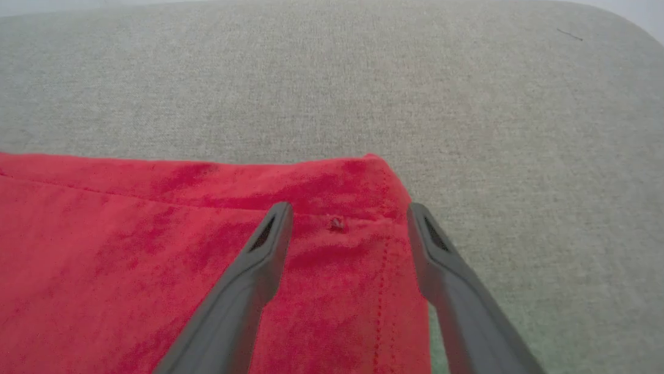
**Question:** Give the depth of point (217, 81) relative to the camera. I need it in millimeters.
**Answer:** 176 mm

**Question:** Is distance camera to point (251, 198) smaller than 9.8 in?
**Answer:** yes

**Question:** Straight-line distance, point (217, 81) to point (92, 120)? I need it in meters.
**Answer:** 0.066 m

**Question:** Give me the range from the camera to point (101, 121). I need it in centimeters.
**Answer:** 15.9 cm

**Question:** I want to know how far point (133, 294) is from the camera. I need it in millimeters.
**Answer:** 111 mm

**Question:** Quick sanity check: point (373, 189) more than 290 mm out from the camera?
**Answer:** no

